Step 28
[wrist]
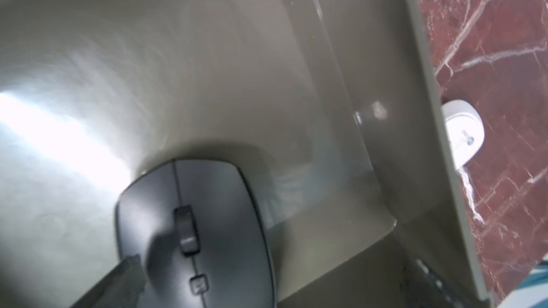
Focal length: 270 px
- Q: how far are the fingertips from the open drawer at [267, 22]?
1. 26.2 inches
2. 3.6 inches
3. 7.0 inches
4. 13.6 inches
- 2
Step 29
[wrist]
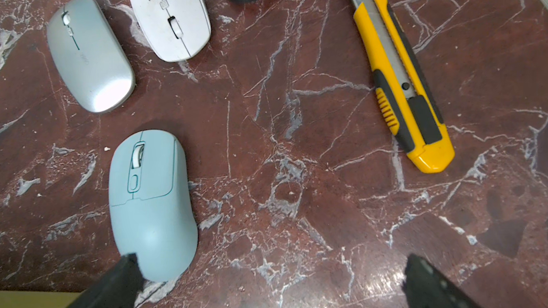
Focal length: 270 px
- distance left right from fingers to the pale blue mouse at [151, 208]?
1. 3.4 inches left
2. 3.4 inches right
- 1
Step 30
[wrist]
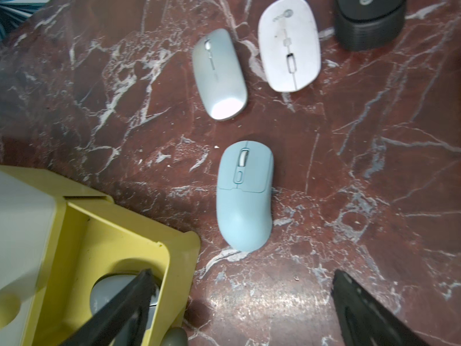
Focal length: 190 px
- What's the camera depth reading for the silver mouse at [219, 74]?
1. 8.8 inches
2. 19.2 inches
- 1
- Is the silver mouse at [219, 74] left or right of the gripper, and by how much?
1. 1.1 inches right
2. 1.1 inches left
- 2
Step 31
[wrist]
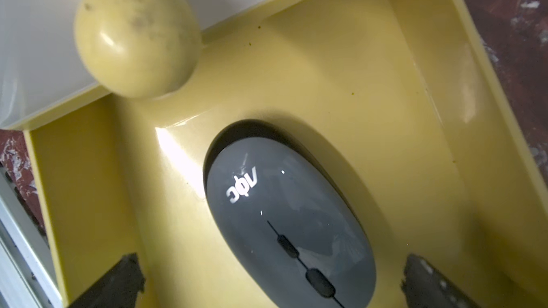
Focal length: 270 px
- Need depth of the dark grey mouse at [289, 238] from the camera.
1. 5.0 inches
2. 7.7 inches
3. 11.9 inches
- 1
